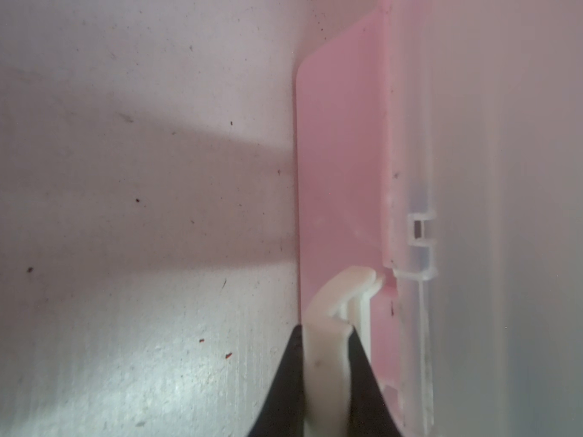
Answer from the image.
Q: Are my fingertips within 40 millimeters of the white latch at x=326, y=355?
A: Yep.
